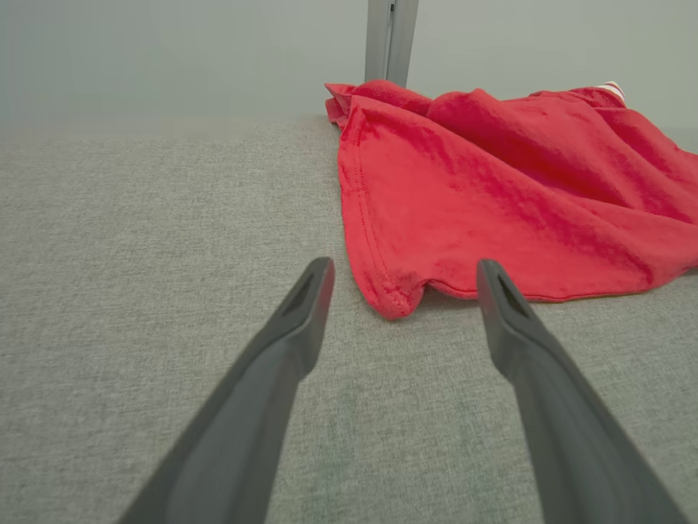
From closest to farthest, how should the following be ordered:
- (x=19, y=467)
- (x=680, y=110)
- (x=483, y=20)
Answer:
(x=19, y=467) → (x=483, y=20) → (x=680, y=110)

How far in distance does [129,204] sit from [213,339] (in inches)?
4.63

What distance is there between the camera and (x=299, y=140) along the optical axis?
0.300 meters

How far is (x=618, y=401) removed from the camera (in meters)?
0.148

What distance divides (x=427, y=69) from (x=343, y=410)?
0.621m

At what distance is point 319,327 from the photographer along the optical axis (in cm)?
9.1

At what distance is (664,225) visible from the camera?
203 millimetres

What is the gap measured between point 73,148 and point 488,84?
2.069 feet

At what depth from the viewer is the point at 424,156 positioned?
10.30 inches

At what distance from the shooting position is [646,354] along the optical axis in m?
0.163

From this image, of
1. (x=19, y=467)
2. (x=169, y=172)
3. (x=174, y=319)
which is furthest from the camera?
(x=169, y=172)

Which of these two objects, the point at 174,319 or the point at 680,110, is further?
the point at 680,110

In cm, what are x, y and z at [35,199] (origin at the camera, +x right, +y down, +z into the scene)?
(-19.1, -3.9, 23.1)

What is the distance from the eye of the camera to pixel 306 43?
0.556 m

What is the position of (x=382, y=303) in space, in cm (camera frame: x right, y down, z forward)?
(1.6, 1.9, 16.7)

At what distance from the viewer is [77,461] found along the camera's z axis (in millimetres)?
134

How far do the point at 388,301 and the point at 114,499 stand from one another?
12.2cm

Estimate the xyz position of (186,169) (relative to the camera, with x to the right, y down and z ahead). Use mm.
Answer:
(-112, -64, 256)

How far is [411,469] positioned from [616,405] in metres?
0.100

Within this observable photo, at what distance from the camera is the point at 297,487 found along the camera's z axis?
0.130 meters

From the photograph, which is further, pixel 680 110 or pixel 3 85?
pixel 680 110

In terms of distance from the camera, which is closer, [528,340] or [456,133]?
[528,340]

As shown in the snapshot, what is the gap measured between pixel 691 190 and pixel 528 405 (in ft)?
1.065
